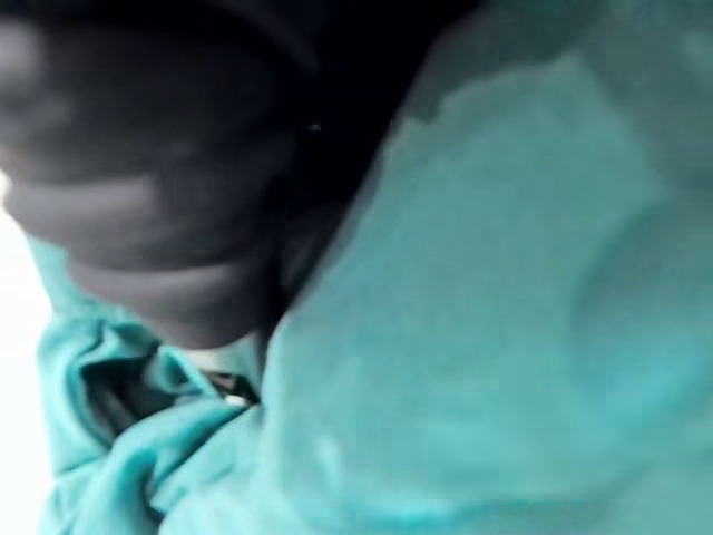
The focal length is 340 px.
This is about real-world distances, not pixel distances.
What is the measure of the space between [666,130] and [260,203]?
0.09 metres

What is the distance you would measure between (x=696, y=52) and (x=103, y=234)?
0.13 metres

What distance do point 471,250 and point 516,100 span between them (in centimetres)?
3.5

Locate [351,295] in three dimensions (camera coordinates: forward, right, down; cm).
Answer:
(6.9, 0.1, 0.3)

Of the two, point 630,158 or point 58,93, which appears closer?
point 630,158

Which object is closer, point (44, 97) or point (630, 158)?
point (630, 158)

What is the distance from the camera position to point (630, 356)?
2.44 inches

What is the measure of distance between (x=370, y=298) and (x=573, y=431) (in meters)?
0.05

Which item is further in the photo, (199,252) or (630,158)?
(199,252)

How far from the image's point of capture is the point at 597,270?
6.8 centimetres

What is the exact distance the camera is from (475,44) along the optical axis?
0.257ft

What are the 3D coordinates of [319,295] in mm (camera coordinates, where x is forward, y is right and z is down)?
(78, -6, 4)

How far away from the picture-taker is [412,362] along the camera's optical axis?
74 millimetres

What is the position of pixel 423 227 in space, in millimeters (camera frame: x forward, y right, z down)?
(81, 19, -13)

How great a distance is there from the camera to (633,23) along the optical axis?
66 millimetres

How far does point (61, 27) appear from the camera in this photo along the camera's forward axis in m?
0.08

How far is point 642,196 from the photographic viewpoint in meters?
0.07

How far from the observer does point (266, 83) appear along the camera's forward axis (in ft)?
0.27

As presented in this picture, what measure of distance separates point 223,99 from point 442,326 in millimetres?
81

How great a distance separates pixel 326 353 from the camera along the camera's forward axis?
63 mm

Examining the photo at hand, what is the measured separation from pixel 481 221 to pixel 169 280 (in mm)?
83
